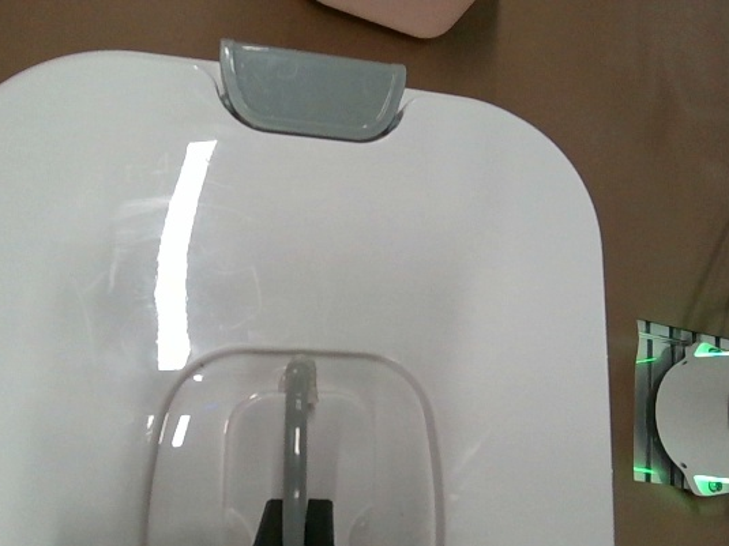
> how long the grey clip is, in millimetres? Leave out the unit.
60
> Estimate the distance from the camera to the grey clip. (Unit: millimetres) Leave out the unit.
180
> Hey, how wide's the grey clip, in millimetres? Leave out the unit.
27
